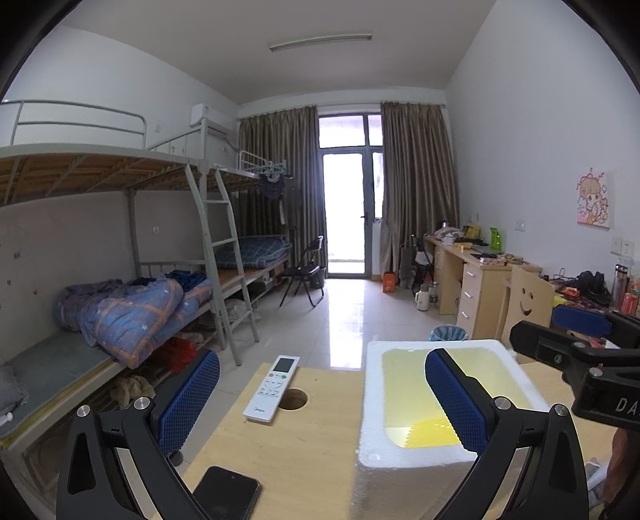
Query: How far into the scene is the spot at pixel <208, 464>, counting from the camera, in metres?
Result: The camera is 0.25 meters from the spot at pixel <208, 464>.
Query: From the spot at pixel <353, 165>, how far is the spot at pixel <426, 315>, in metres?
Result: I get 2.41 meters.
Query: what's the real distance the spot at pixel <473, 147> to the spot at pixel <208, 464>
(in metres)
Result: Close to 3.35 meters.
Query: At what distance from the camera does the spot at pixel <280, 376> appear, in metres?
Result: Around 0.44 meters.
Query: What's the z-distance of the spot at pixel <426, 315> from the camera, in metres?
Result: I'd say 2.39 meters.
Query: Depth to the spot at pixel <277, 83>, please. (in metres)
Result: That's 2.79 meters.
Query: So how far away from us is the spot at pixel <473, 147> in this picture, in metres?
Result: The spot at pixel <473, 147> sits about 2.23 meters away.
